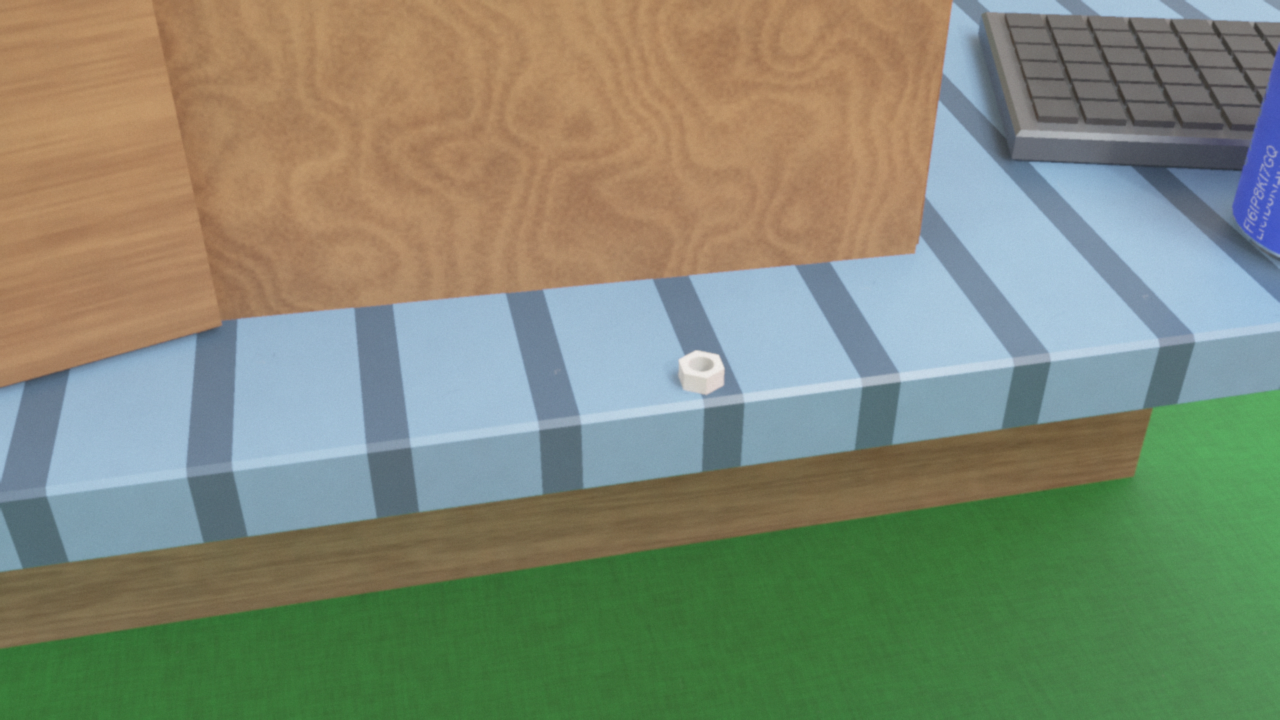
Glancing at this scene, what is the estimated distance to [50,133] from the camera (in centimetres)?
39.3

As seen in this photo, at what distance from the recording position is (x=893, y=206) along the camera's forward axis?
0.483 meters

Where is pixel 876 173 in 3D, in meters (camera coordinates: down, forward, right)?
(-0.065, 0.474, 0.082)

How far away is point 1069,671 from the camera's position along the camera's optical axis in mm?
1474

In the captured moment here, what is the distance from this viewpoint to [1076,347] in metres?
0.449

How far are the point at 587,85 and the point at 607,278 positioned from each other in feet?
0.242

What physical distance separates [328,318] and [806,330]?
162 mm

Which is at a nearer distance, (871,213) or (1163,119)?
(871,213)

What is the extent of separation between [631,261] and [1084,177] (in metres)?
0.196

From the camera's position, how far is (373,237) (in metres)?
0.453

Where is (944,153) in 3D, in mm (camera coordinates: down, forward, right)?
(-85, 561, 125)

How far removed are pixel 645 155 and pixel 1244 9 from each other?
399 mm

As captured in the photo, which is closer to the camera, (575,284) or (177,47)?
(177,47)

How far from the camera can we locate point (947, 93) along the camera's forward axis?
607 millimetres

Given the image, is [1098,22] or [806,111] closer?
[806,111]

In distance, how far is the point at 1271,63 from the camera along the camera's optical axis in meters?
0.593

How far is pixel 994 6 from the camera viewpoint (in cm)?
69.1
